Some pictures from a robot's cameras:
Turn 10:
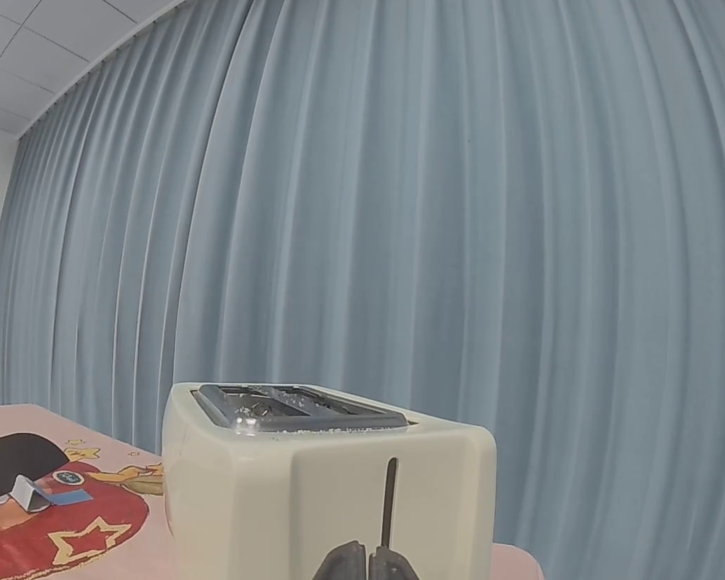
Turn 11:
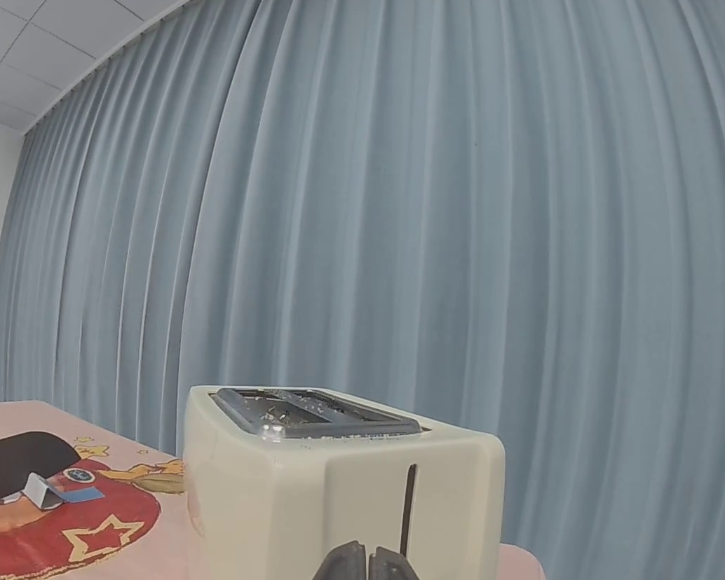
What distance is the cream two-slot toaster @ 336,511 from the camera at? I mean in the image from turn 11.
Approximately 10.2cm.
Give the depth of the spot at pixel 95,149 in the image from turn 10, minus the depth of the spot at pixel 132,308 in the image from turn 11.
41.0cm.
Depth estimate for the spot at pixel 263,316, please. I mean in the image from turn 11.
Approximately 113.6cm.
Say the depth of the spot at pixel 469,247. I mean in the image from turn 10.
Approximately 91.4cm.
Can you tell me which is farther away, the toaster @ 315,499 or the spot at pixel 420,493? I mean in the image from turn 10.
The spot at pixel 420,493.
